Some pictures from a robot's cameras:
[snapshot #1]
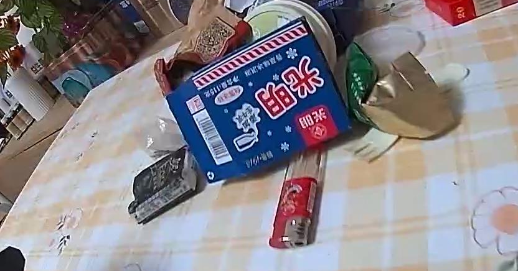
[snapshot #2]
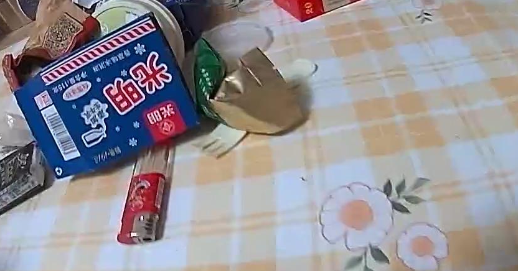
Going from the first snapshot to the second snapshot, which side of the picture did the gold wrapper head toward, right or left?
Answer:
left
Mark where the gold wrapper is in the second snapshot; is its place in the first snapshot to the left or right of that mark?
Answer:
right
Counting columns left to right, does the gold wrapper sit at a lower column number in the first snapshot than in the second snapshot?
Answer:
no
